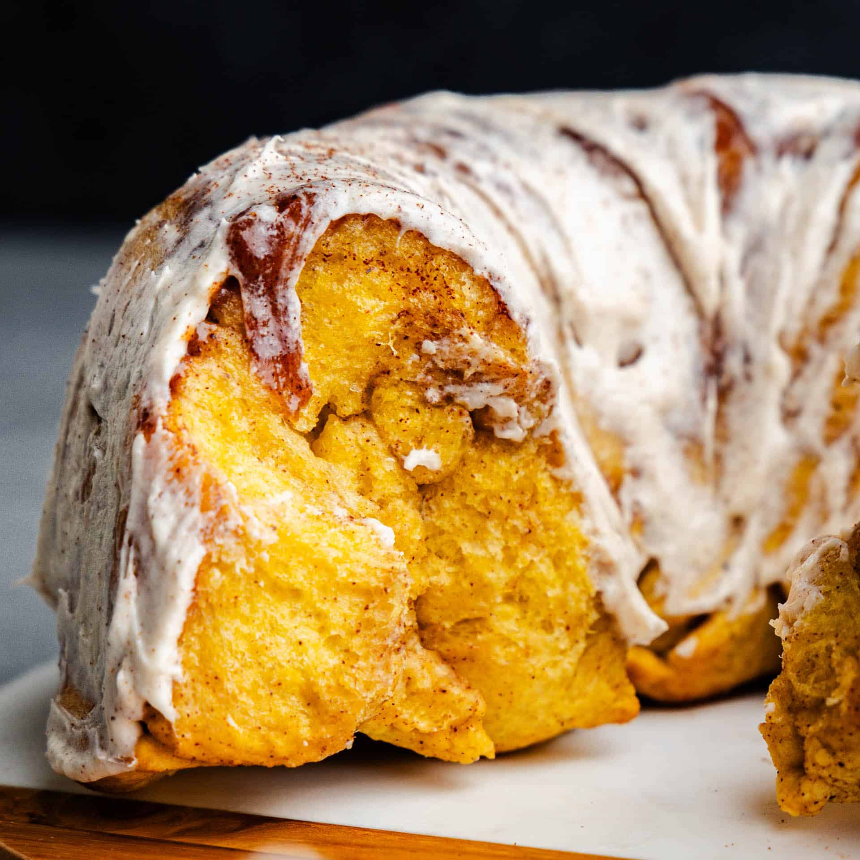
Estimate the distance from the camera to the pulled-apart dough chunk at column 379, row 531. [centimeters] Round it.

26 cm.

point column 686, row 724 or point column 213, row 485 nearer to camera

Point column 213, row 485.

Give me the range from the camera to point column 805, row 213. [centimeters] Round it.

32 cm.

Point column 686, row 724 is how far from the pulled-apart dough chunk at column 379, row 531 in centimeters? Round it.

8 cm.

If I'm looking through this camera, how far away is point column 150, row 623 in centimeters? Round it.

25 cm.

Work out how far point column 213, row 485 is from point column 150, row 623. [centimeters] Round it.

2 cm.

